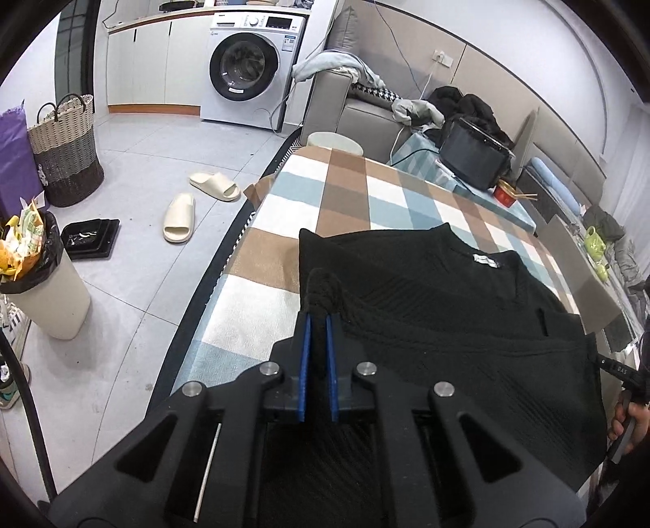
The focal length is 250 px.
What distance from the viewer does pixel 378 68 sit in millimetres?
1789

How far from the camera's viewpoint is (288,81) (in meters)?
1.486

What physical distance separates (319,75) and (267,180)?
1.187m

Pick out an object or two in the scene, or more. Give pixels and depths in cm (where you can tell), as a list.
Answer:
- black box-shaped appliance (473, 152): 81.7 cm
- white washing machine (248, 69): 143.6 cm
- checked tablecloth (349, 191): 38.3 cm
- full waste bin (41, 280)
- woven laundry basket (65, 150)
- black tray (90, 239)

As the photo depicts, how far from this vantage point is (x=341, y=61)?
117.1cm

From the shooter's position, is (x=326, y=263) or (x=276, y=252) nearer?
(x=326, y=263)

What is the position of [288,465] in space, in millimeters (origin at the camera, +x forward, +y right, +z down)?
(106, -17, 121)

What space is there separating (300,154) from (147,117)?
2.260 metres

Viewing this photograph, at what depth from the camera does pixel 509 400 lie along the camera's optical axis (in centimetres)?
15.9

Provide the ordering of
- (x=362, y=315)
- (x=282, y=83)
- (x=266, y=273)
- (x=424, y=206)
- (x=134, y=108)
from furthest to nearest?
1. (x=134, y=108)
2. (x=282, y=83)
3. (x=424, y=206)
4. (x=266, y=273)
5. (x=362, y=315)

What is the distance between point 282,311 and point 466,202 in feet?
1.619

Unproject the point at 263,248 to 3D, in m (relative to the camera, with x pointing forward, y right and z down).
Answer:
(0.264, -0.058, -0.008)

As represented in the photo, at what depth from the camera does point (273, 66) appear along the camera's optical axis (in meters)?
1.322

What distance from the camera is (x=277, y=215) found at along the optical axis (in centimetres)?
30.6

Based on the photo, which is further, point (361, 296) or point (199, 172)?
point (199, 172)

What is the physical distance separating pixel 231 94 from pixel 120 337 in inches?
67.51

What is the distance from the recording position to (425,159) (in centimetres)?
105.4

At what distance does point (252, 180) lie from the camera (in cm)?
128.0
